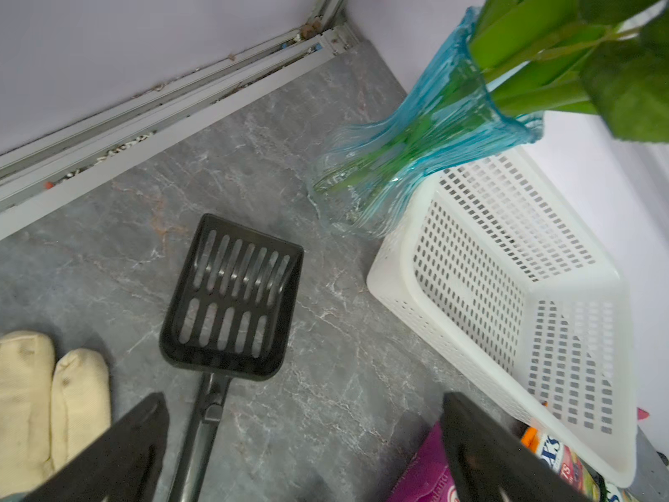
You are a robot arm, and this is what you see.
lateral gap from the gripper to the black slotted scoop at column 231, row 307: Left by 0.063 m
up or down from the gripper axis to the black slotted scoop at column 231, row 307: Down
